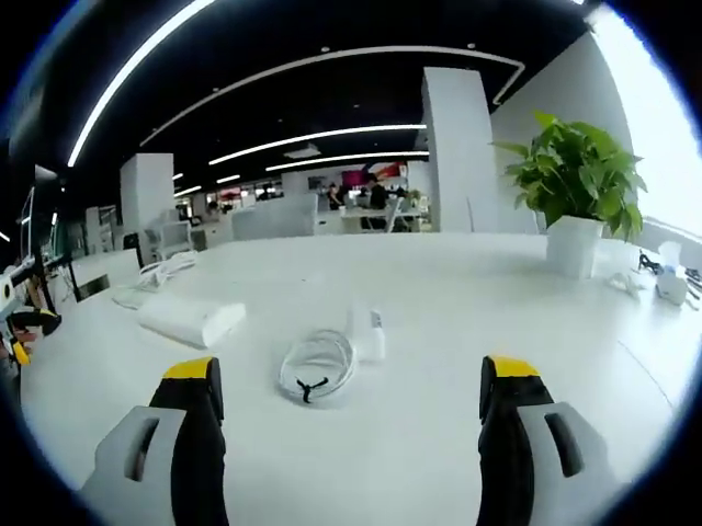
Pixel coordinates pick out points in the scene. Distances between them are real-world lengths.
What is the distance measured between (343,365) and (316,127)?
4731 millimetres

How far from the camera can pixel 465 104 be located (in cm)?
207.8

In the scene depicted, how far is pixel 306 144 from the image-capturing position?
4405 mm

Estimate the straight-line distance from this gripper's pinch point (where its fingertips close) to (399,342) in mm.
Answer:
122

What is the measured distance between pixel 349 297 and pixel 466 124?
284.2 centimetres

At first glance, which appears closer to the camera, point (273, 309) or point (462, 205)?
point (273, 309)

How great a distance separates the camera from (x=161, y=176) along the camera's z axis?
11.234ft

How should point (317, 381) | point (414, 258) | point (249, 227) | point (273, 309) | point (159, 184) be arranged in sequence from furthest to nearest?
1. point (159, 184)
2. point (249, 227)
3. point (414, 258)
4. point (273, 309)
5. point (317, 381)

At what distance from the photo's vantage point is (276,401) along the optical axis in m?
0.162

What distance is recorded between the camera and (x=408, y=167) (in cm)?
430.4

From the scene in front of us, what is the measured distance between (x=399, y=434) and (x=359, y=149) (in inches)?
192.10

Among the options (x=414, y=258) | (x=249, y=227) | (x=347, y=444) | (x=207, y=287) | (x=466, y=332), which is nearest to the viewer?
(x=347, y=444)

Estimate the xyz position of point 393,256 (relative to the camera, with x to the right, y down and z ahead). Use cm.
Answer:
(11.2, -1.4, 60.0)

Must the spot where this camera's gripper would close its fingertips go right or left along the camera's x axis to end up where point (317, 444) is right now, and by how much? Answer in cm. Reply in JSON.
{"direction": "left", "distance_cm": 3.4}

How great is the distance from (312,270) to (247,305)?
198 millimetres

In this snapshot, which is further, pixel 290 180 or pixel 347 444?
pixel 290 180

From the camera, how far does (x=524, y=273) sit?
1.286 ft

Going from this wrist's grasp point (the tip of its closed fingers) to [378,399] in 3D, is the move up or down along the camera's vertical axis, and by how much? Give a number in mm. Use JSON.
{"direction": "down", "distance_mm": 56}

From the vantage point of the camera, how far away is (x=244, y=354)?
22.5cm

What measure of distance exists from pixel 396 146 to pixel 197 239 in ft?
12.932

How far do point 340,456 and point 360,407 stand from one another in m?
0.048

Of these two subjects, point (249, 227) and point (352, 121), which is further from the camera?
point (352, 121)

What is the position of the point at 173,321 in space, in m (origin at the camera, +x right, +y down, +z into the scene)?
(-0.240, 0.081, 0.241)

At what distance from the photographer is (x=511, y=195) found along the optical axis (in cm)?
224.4

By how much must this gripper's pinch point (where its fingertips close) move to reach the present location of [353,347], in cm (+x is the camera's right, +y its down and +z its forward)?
(-0.8, 1.9, 6.4)

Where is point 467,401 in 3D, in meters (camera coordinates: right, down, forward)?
(0.095, 0.113, 0.145)

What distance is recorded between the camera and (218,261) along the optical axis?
685 millimetres
